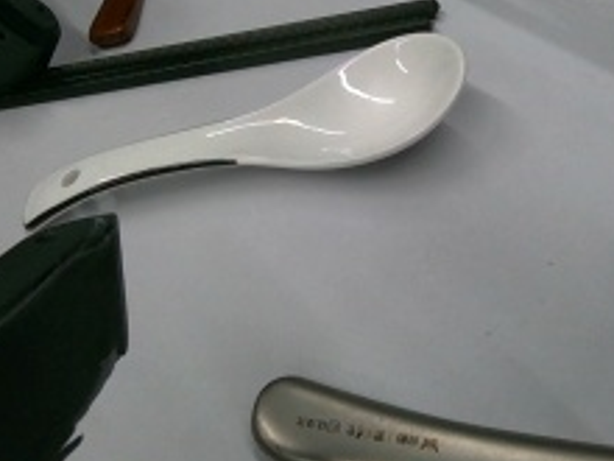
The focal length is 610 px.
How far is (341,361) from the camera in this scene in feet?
0.454

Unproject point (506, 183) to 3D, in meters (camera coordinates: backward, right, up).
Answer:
(-0.157, 0.053, 0.013)

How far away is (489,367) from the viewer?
0.130 m

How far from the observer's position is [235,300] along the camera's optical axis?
0.506 ft

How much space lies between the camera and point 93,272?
0.076 metres

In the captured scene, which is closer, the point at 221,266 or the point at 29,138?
the point at 221,266

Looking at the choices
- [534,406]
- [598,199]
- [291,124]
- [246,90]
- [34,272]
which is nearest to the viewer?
[34,272]

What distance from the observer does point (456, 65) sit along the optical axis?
0.153 meters

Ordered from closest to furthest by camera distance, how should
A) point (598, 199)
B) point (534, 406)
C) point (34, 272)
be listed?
point (34, 272)
point (534, 406)
point (598, 199)

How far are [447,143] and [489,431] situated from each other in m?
0.082

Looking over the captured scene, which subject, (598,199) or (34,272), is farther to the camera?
(598,199)

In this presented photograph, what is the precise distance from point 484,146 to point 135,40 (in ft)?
0.468

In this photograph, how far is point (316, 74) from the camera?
20.0 cm

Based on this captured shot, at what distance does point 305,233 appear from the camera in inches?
6.36

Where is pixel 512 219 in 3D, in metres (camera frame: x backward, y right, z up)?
(-0.150, 0.052, 0.003)

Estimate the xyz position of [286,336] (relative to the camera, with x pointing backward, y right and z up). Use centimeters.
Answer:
(-14.5, -0.5, -2.5)

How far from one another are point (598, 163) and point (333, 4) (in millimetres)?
116

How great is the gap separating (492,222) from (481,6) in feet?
0.304

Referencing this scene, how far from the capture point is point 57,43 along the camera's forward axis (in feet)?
0.722

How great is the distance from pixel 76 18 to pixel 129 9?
0.030 meters

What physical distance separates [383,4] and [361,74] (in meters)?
0.059

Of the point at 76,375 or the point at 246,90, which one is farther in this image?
the point at 246,90

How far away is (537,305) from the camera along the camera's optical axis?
135 mm
